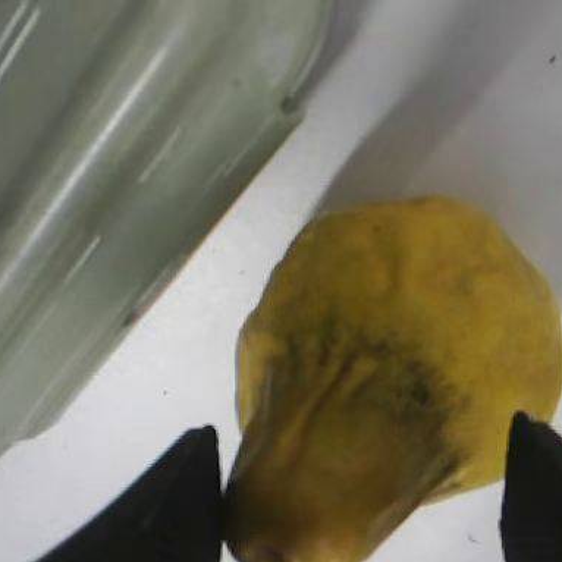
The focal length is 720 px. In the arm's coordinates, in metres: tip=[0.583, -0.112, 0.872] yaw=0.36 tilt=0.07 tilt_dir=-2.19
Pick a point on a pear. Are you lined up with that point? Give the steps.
Pear: pixel (391, 383)
Where the gripper would land: (363, 476)
Offset right in the picture ~ 0.005 m
Offset up in the picture ~ 0.013 m
Picture right, in the arm's axes = (cos(yaw), sin(yaw)) = (cos(0.36), sin(0.36)) = (0.936, 0.352)
Picture up, in the arm's axes = (-sin(yaw), cos(yaw)) = (-0.352, 0.936)
Move = offset right * picture right + offset up * picture up = 0.005 * (0.936, 0.352) + 0.013 * (-0.352, 0.936) = (0.000, 0.014) m
Target = tip + move = (0.583, -0.112) + (0.000, 0.014) = (0.583, -0.098) m
Distance to move = sqrt(0.000**2 + 0.014**2) = 0.014 m
Lined up (within 0.02 m)? 0.014 < 0.02, so yes
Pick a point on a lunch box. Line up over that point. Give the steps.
Lunch box: pixel (60, 191)
Where the gripper would land: (363, 476)
Offset right in the picture ~ -0.050 m
Offset up in the picture ~ 0.044 m
Picture right, in the arm's axes = (cos(yaw), sin(yaw)) = (cos(0.36), sin(0.36)) = (0.936, 0.352)
Picture up, in the arm's axes = (-sin(yaw), cos(yaw)) = (-0.352, 0.936)
Move = offset right * picture right + offset up * picture up = -0.050 * (0.936, 0.352) + 0.044 * (-0.352, 0.936) = (-0.062, 0.024) m
Target = tip + move = (0.583, -0.112) + (-0.062, 0.024) = (0.521, -0.088) m
Distance to move = sqrt((-0.062)**2 + 0.024**2) = 0.066 m
Lined up before the move (within 0.02 m)? 0.066 >= 0.02, so no
